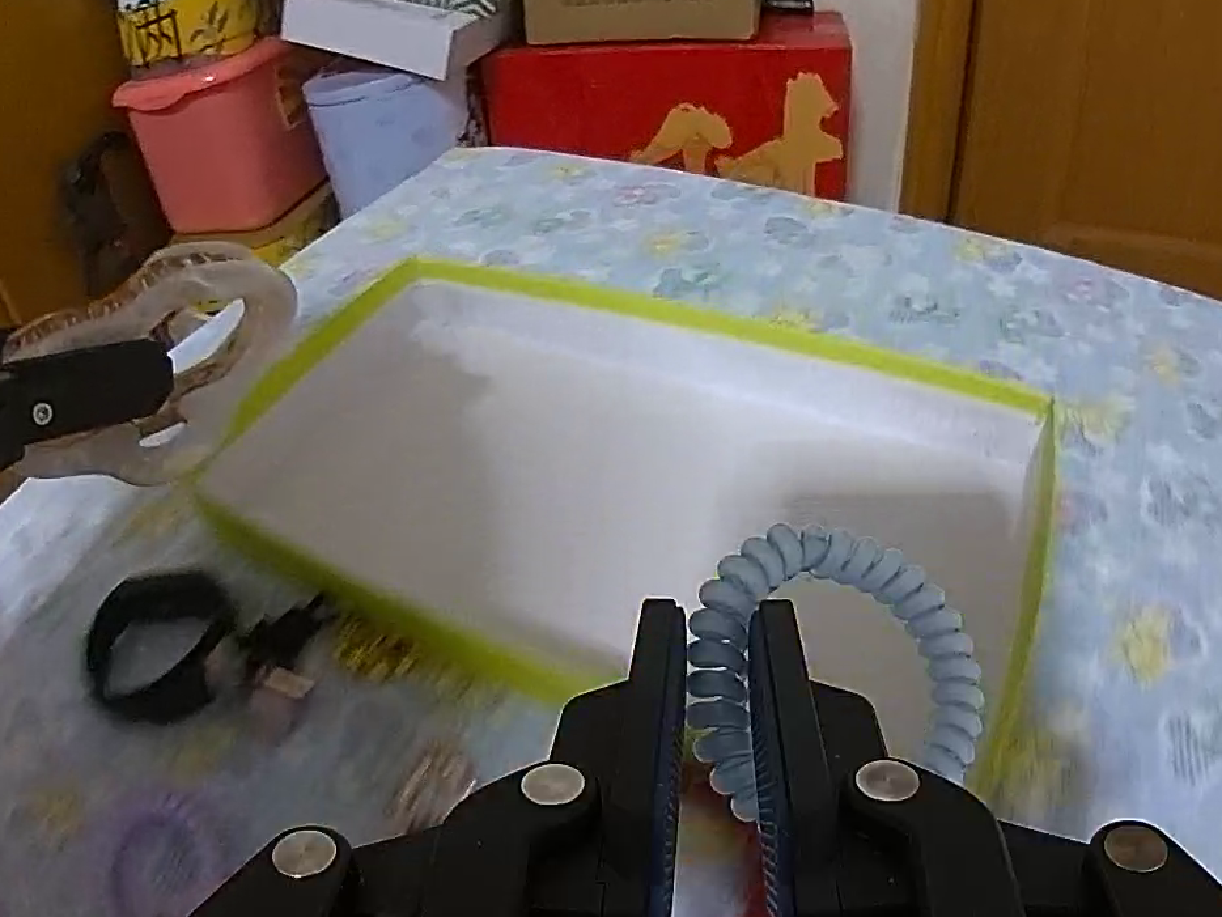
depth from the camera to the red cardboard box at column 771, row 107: 80 cm.
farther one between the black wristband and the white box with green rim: The white box with green rim.
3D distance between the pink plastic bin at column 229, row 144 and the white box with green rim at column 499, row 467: 72 cm.
